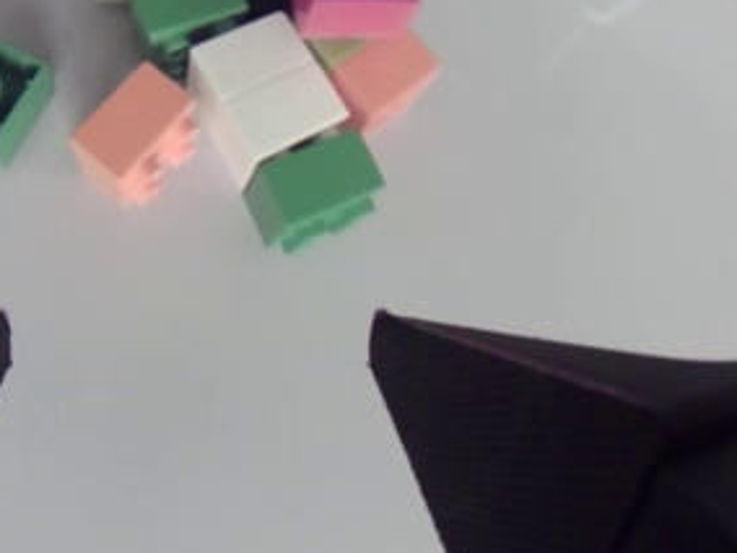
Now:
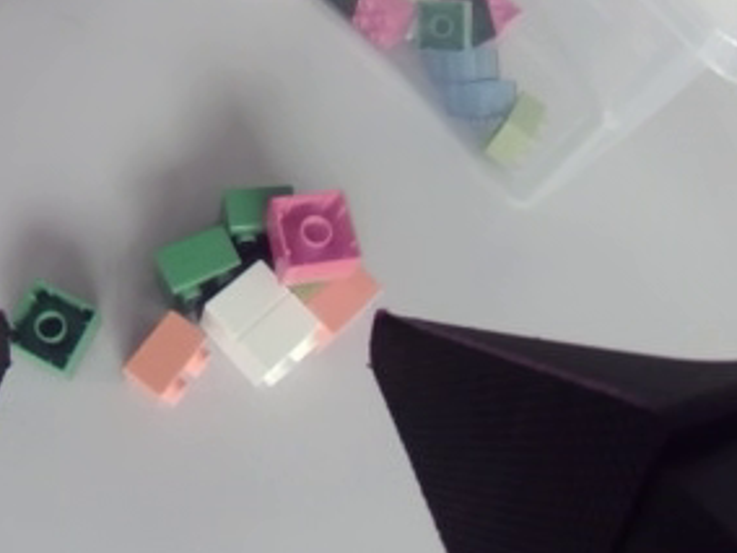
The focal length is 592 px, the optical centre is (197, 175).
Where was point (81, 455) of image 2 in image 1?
[13, 270]
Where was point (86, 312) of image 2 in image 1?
[30, 69]
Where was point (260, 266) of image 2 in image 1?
[275, 17]
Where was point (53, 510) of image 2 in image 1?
out of view
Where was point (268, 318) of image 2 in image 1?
[279, 84]
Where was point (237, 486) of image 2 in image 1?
[224, 327]
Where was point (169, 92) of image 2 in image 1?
out of view
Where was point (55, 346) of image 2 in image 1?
out of view
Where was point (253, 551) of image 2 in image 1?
[240, 424]
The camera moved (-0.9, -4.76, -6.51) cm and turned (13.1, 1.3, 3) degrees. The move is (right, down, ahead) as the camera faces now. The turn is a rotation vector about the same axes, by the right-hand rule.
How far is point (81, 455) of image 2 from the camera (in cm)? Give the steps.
Same point in image 1: (13, 270)
Lens distortion: too large to triangulate
Estimated depth ≈ 22.9 cm
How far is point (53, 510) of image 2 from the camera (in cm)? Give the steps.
Same point in image 1: out of view, so can't triangulate
Estimated depth ≈ 21.5 cm
